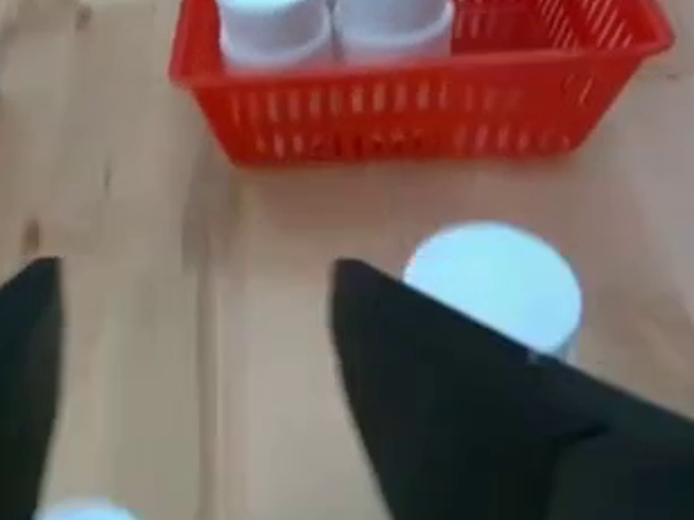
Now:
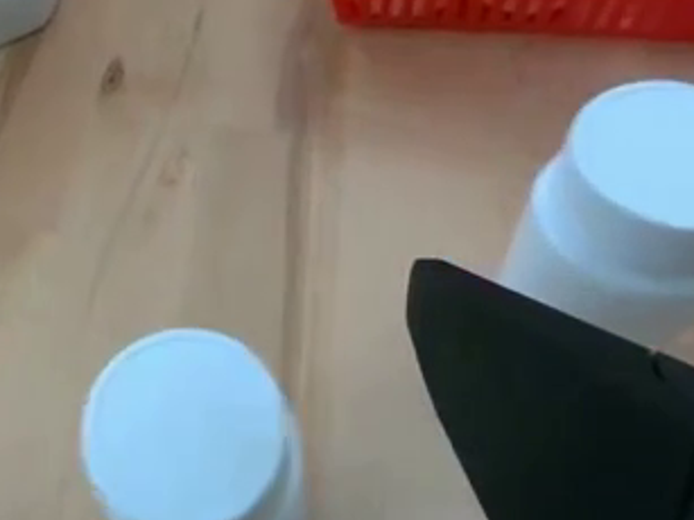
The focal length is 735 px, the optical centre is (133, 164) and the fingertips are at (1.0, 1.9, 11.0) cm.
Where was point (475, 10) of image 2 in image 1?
[349, 145]
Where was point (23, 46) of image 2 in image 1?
out of view
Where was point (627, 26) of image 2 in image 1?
[481, 146]
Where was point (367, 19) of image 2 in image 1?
[257, 161]
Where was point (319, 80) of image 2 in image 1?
[220, 221]
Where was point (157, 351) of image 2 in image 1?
out of view
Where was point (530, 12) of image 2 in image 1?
[396, 142]
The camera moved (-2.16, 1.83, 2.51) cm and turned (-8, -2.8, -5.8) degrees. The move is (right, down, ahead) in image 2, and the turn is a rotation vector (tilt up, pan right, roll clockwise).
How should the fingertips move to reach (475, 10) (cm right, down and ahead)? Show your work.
In image 1: (349, 145)
Lens distortion: small
Without the rotation = (349, 145) rotated by (8, 2.8, 5.8) degrees = (397, 65)
Disparity in x = 397 - 475 = -78 px
Pixels from centre = 397 - 133 = 264 px
Depth = (focal length · move right - pixels from centre · move ahead) / disparity = (735 · (-2.16) - 264 · 2.51) / (-78) = (-1587.6 - 662.64) / (-78) = -2250.24 / (-78) = 28.8 cm
Right of the camera = (x - centre x) · depth / focal length = (475 - 133) · 28.8 / 735 = 13.4 cm
Down from the camera = (y - centre y) · depth / focal length = (10 - 164) · 28.8 / 735 = -6.0 cm
Offset = (right, down, depth) - fingertips = (13.4, -6.0, 28.8) - (1.0, 1.9, 11.0) = (12.4, -7.9, 17.8) cm
Between the fingers? no
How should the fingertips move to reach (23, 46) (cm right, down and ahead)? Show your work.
In image 1: out of view, so can't triangulate
Estimated depth ≈ 33.6 cm
Right of the camera = (x - centre x) · depth / focal length = (23 - 133) · 33.6 / 735 = -5.0 cm
Down from the camera = (y - centre y) · depth / focal length = (46 - 164) · 33.6 / 735 = -5.4 cm
Offset = (right, down, depth) - fingertips = (-5.0, -5.4, 33.6) - (1.0, 1.9, 11.0) = (-6.0, -7.3, 22.6) cm
Between the fingers? no
